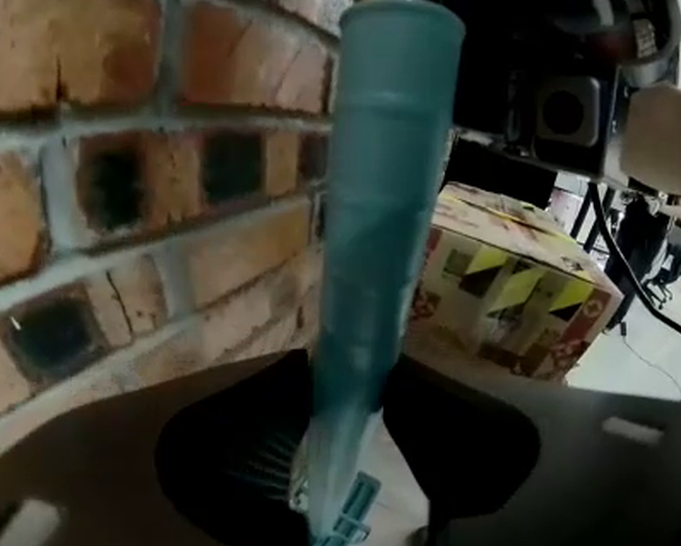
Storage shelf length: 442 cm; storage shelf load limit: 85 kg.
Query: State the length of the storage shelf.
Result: 442 cm
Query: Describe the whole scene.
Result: A teal, tube-shaped object stands upright in the centre, between the dark jaws of a gripper. A brick wall fills the left side, and a patterned box with yellow and black markings sits behind on the right. Dark equipment with a hanging cable is at the upper right, with a bright floor beyond.
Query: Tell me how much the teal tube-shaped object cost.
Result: Can't tell from the photo.
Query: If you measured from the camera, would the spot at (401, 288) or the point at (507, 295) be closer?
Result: spot at (401, 288)
